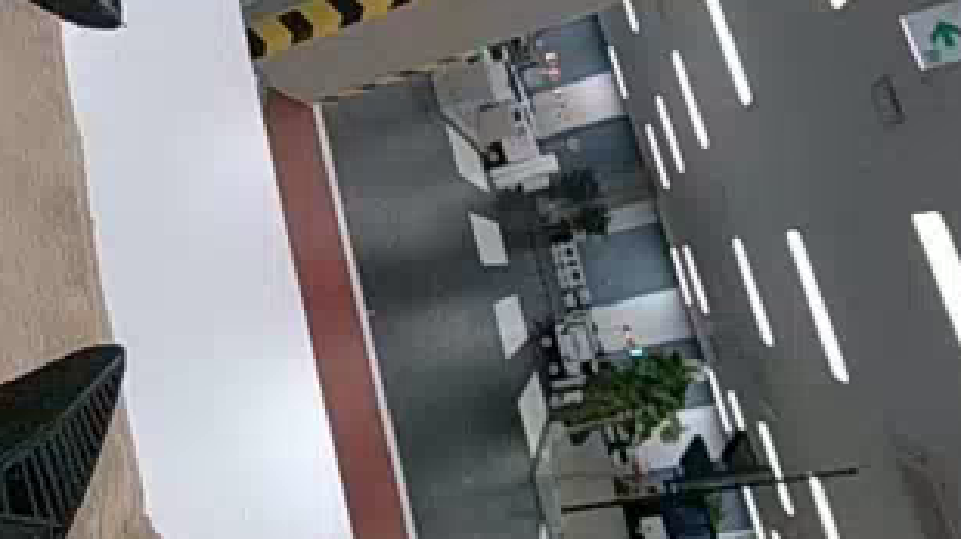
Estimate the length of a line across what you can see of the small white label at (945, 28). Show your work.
Actual size: about 20.3 cm
Edges: (940, 8), (954, 59)
Apparent size = sqrt((954 - 940)^2 + (59 - 8)^2) = 53 px
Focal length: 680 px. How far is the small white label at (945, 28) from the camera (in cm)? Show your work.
Depth = focal length * actual size / apparent size = 680 * 20.3 / 53 = 260.5 cm
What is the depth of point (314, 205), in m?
3.07
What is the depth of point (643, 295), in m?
9.95
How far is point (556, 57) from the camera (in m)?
10.21
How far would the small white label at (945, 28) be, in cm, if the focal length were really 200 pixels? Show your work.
Depth = focal length * actual size / apparent size = 200 * 20.3 / 53 = 76.6 cm
